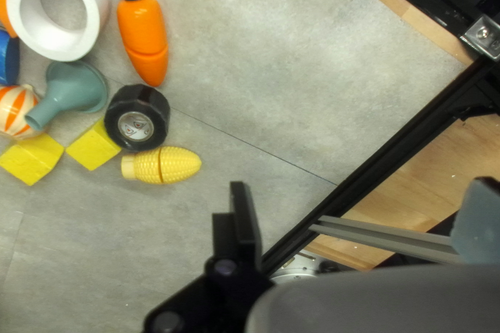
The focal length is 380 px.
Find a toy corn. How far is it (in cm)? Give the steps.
Position in the image: (162, 164)
Endpoints: (121, 165), (201, 165)
Size in the image = 201 - 121 = 80 px
Physical size ≈ 7.9 cm
Distance = focal length · physical size / size in the image = 380 · 7.9 / 80 = 37.5 cm
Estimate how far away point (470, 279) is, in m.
0.079
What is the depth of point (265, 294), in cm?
8.3
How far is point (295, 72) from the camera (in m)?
0.331
